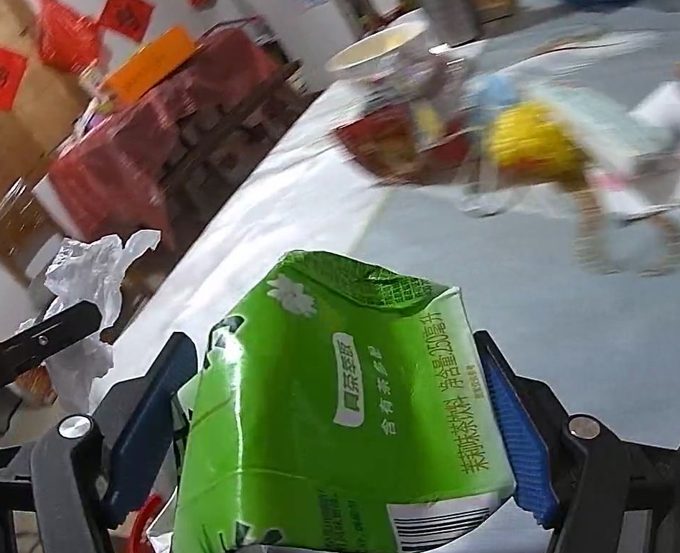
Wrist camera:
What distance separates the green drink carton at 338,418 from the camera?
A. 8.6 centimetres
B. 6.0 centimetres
A. 8.6 centimetres
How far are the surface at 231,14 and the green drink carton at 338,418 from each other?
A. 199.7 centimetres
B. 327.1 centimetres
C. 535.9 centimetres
B. 327.1 centimetres
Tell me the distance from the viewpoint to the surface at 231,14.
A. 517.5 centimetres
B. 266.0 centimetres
B. 266.0 centimetres
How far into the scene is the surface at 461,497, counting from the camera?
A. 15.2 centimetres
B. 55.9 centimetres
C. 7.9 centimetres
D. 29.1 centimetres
C. 7.9 centimetres
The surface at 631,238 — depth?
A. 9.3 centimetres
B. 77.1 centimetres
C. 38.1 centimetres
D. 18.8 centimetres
D. 18.8 centimetres
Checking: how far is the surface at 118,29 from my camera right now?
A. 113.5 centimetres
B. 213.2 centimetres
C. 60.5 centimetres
B. 213.2 centimetres
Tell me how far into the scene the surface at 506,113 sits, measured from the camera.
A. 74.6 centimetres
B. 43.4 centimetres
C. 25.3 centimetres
C. 25.3 centimetres
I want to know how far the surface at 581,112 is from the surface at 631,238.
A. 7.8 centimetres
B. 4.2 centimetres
A. 7.8 centimetres
